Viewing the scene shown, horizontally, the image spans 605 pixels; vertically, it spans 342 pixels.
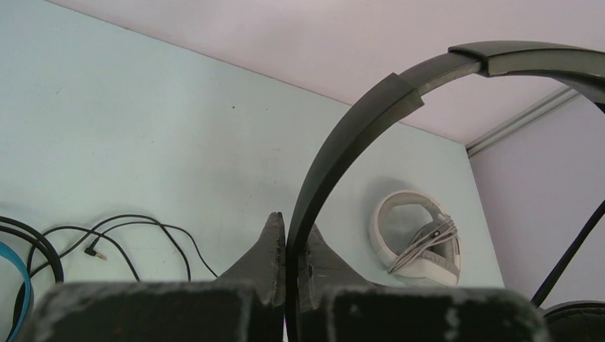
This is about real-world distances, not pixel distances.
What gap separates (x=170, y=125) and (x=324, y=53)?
33.1cm

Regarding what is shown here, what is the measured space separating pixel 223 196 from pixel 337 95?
0.383 meters

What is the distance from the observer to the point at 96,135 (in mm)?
520

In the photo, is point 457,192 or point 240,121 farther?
point 457,192

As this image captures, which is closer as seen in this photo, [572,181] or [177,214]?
[177,214]

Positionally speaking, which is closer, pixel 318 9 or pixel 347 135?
pixel 347 135

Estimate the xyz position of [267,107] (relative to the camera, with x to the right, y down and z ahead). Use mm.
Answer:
(-70, -128, 708)

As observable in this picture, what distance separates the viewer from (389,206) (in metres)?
0.688

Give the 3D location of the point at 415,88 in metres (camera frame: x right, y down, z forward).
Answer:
(0.028, -0.021, 0.088)

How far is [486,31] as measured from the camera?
66.6cm

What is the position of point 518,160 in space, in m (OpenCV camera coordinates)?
(0.549, -0.028, 0.889)

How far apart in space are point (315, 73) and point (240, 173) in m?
0.288

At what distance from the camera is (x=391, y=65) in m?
0.736

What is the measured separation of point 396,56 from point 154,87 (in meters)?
0.468

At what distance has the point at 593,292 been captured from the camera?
2.259ft

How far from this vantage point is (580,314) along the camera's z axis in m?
0.138

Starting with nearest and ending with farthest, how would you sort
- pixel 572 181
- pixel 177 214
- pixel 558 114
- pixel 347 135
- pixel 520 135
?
pixel 347 135 < pixel 177 214 < pixel 572 181 < pixel 558 114 < pixel 520 135

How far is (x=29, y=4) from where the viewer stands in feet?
1.854

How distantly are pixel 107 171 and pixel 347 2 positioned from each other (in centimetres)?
47.5

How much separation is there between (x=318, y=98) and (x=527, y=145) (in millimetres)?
542

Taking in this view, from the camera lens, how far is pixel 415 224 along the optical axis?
2.420ft

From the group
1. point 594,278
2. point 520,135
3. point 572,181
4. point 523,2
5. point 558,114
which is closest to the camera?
point 523,2

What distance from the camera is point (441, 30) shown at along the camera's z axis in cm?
66.4
